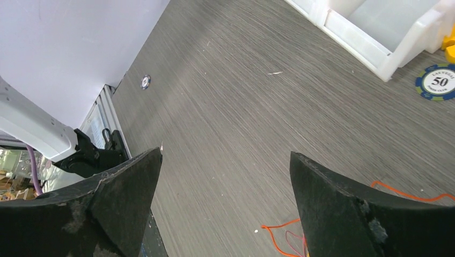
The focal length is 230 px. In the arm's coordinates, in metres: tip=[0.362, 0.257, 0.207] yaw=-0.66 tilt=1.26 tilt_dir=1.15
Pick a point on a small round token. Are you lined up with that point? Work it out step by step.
Small round token: pixel (435, 80)
Going straight down, the gripper lands at: (316, 178)
Error right in the image ≈ 0.135 m
Error up in the image ≈ 0.093 m
Image right, in the arm's axes = (cos(yaw), sin(yaw)) = (cos(-0.66), sin(-0.66)) = (0.790, -0.613)
Image up, in the arm's axes = (-sin(yaw), cos(yaw)) = (0.613, 0.790)
Move = error right × image right + error up × image up = 0.135 × (0.790, -0.613) + 0.093 × (0.613, 0.790) = (0.164, -0.009) m
New position = tip + move = (0.362, 0.257) + (0.164, -0.009) = (0.526, 0.248) m
Distance to move = √(0.164² + (-0.009)²) = 0.164 m
Lined up (within 0.02 m)? 0.164 ≥ 0.02, so no
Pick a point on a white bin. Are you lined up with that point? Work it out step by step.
White bin: pixel (384, 29)
Going straight down, the gripper lands at: (316, 178)
Error right in the image ≈ 0.104 m
Error up in the image ≈ 0.173 m
Image right, in the arm's axes = (cos(yaw), sin(yaw)) = (cos(-0.66), sin(-0.66)) = (0.790, -0.613)
Image up, in the arm's axes = (-sin(yaw), cos(yaw)) = (0.613, 0.790)
Move = error right × image right + error up × image up = 0.104 × (0.790, -0.613) + 0.173 × (0.613, 0.790) = (0.188, 0.073) m
New position = tip + move = (0.362, 0.257) + (0.188, 0.073) = (0.550, 0.330) m
Distance to move = √(0.188² + 0.073²) = 0.202 m
Lined up (within 0.02 m)? 0.202 ≥ 0.02, so no
